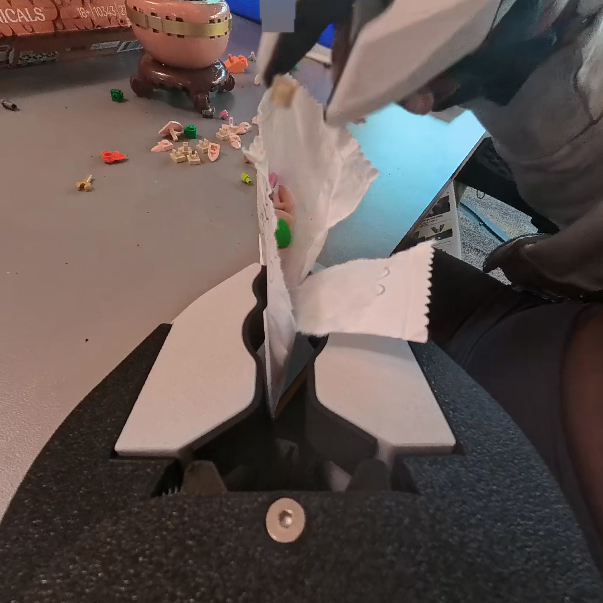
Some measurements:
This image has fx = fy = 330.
What depth does the camera see the surface at x=542, y=98 at?
1. 19.7 centimetres
2. 42.2 centimetres
1
Estimate the camera's range to the surface at x=426, y=265.
1. 8.4 centimetres
2. 16.0 centimetres
1
Report the depth value at the surface at x=59, y=367.
1. 12.8 centimetres
2. 54.5 centimetres
3. 26.4 centimetres
1
For this photo, is the surface at x=555, y=166 or the surface at x=566, y=482 closer to the camera?
1. the surface at x=566, y=482
2. the surface at x=555, y=166
1
distance the surface at x=566, y=482 and the surface at x=426, y=265
1. 36.3 centimetres
2. 19.4 centimetres
2
the depth at the surface at x=143, y=251?
1. 17.3 centimetres
2. 8.1 centimetres
1
